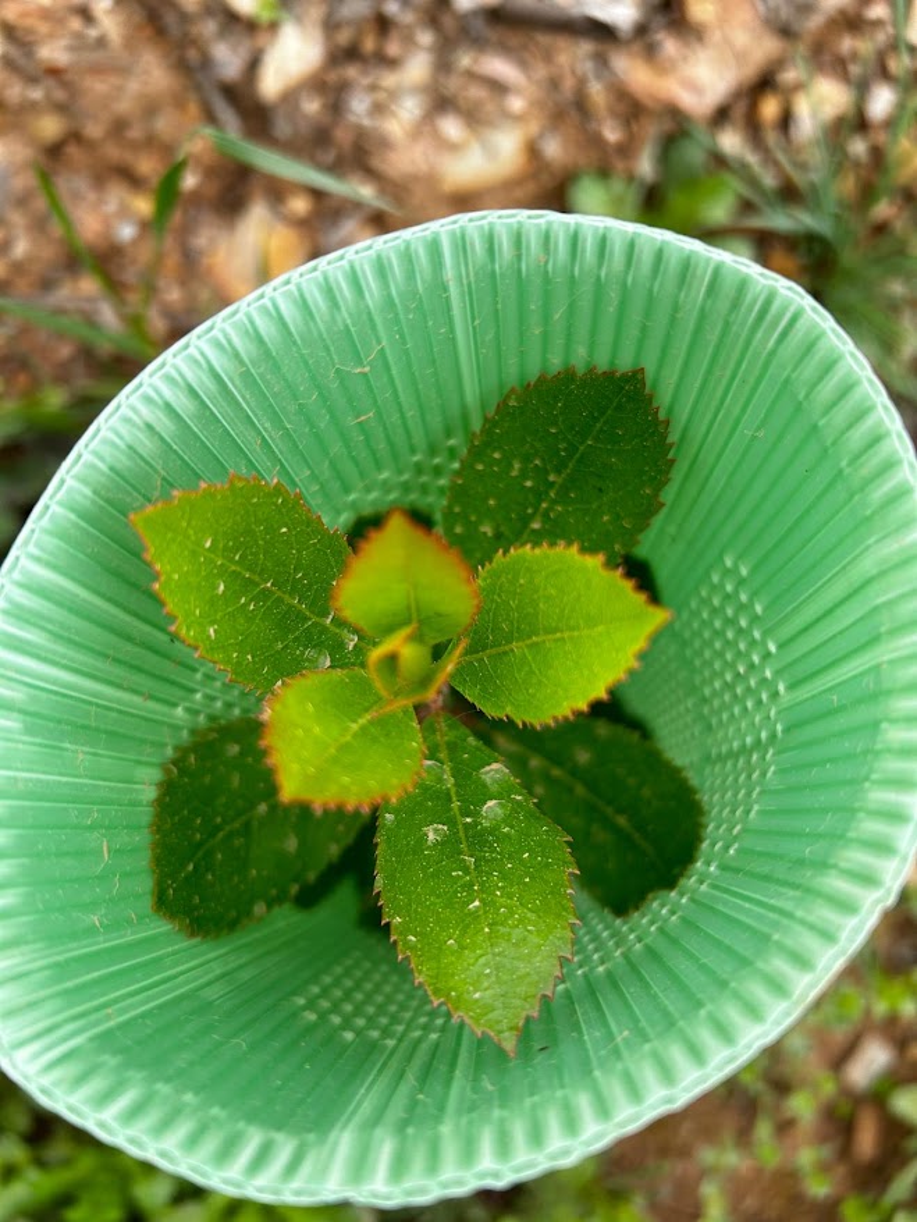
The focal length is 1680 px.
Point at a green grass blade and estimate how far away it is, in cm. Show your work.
Position in the image: (290, 169)
Edge pixels: (201, 132), (397, 210)
Size in the image = √((397 − 201)² + (210 − 132)²) = 211 px
Actual size ≈ 4.5 cm
Distance = focal length × actual size / size in the image = 1680 × 4.5 / 211 = 35.8 cm
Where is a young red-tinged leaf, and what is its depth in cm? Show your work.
Position in the image: (476, 884)
Edge pixels: (437, 717), (512, 1048)
Size in the image = √((512 − 437)² + (1048 − 717)²) = 339 px
Actual size ≈ 4.5 cm
Distance = focal length × actual size / size in the image = 1680 × 4.5 / 339 = 22.3 cm
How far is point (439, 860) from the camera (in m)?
0.223
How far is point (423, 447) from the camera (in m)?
0.247
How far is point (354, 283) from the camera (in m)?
0.228
